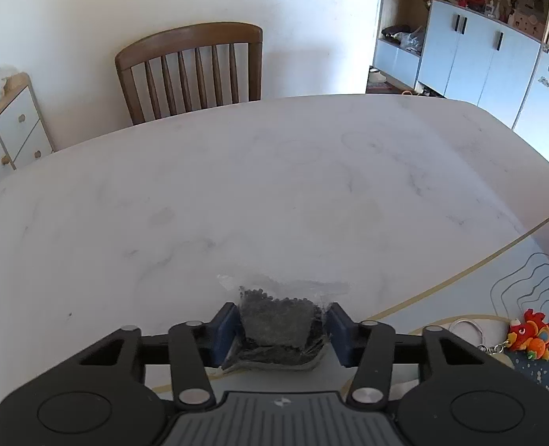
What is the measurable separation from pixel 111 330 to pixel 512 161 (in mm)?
481

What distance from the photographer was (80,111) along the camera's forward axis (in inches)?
30.98

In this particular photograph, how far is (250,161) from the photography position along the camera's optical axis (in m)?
0.268

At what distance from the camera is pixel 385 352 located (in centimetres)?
7.9

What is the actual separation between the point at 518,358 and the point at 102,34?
1.094m

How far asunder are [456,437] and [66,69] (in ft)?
3.542

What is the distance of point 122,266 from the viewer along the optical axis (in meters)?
0.189

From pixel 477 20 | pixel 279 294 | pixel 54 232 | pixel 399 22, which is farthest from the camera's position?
pixel 399 22

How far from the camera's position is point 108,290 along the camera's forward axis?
17.5 centimetres

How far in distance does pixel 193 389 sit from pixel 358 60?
1.273 m

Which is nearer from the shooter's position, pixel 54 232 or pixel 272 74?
pixel 54 232

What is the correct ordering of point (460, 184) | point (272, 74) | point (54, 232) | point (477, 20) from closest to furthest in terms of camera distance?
point (54, 232) → point (460, 184) → point (272, 74) → point (477, 20)

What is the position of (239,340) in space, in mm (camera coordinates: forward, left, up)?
(128, 16, -54)

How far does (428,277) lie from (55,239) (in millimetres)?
301

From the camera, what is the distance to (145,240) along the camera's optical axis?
20.5 cm

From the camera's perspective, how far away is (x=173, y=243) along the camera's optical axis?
0.669ft

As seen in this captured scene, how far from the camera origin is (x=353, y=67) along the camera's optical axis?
1.074 meters

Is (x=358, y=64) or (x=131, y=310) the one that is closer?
(x=131, y=310)

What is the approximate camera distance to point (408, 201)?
0.237 m

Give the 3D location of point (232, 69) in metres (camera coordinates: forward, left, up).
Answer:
(0.857, 0.138, 0.495)

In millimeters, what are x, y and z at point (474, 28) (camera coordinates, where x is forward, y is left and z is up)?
(1375, -1388, 1410)

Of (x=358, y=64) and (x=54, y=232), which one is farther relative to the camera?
(x=358, y=64)

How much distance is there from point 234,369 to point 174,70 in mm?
911
